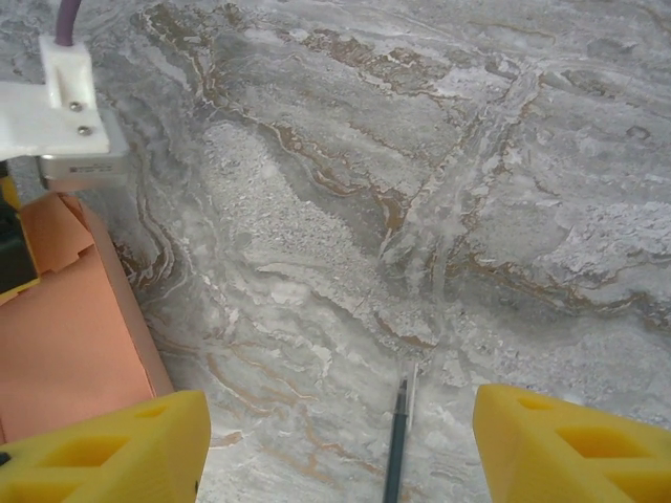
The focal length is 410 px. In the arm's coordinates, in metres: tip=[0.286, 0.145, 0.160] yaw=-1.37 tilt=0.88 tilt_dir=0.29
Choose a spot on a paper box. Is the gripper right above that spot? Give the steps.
Paper box: pixel (80, 358)
Spot straight below the gripper: (369, 425)
Offset right in the picture ≈ -0.177 m
Offset up in the picture ≈ 0.040 m
Picture right, in the arm's axes = (cos(yaw), sin(yaw)) = (cos(-1.37), sin(-1.37)) = (0.199, -0.980)
Picture up, in the arm's axes = (-sin(yaw), cos(yaw)) = (0.980, 0.199)
Move = offset right * picture right + offset up * picture up = -0.177 * (0.199, -0.980) + 0.040 * (0.980, 0.199) = (0.004, 0.181) m
Goal = tip + move = (0.286, 0.145) + (0.004, 0.181) = (0.290, 0.326) m
Distance to move = sqrt(0.004^2 + 0.181^2) = 0.181 m
Lined up (within 0.02 m)? 0.181 >= 0.02, so no
